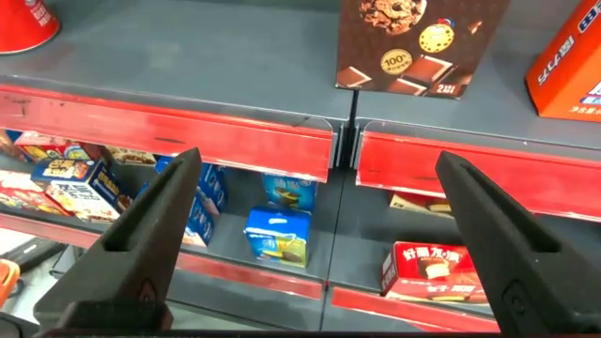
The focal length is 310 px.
1. What's the depth of the spot at pixel column 385, row 229 in this frame in cm?
59.3
2. Depth of the spot at pixel column 286, row 253 from the viewer in cm?
51.7
3. What's the z-distance of the spot at pixel column 365, row 91 from the camera in cm?
22.6
4. Estimate the distance from the camera to the spot at pixel column 306, row 288. Give it in cm.
56.6
5. Given the spot at pixel column 115, row 141 and the spot at pixel column 402, row 160, return the one closer to the camera.
spot at pixel column 402, row 160
6. the spot at pixel column 583, row 89 further than 35 cm from cam
no
7. Compute the norm of the vector from the spot at pixel column 385, row 229 to the spot at pixel column 286, row 253. Give it in cm.
20.4
